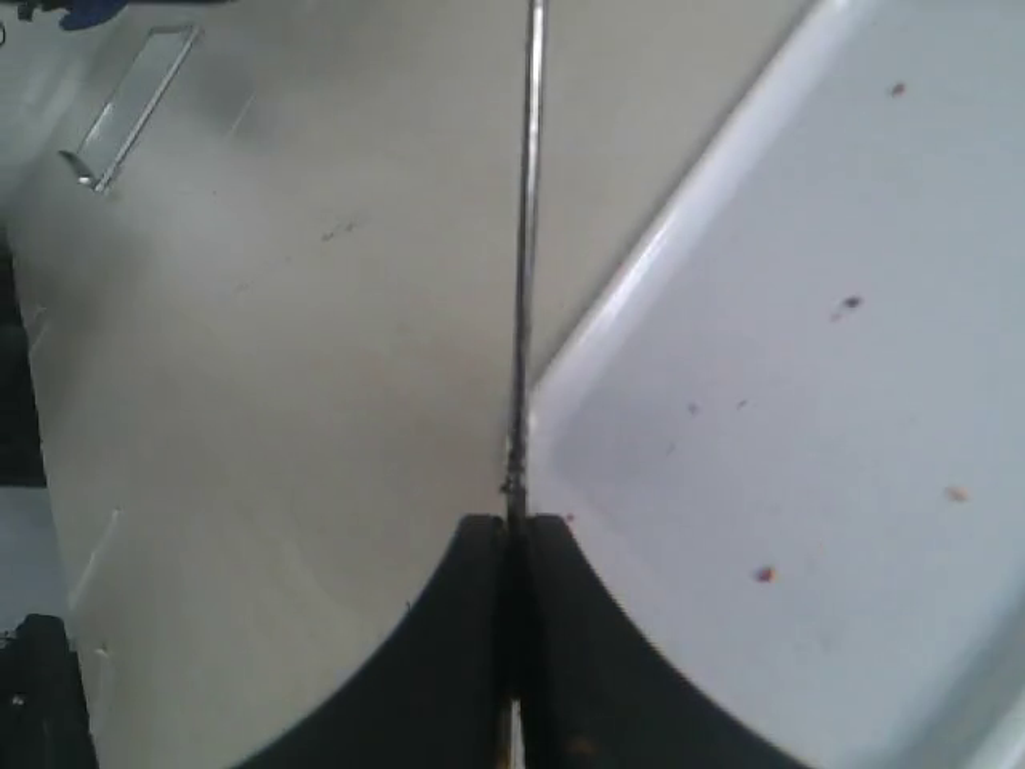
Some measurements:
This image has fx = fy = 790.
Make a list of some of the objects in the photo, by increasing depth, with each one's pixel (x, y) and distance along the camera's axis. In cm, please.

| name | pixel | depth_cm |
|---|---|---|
| white tray | [787, 438] | 24.7 |
| silver metal frame | [100, 183] | 114.8 |

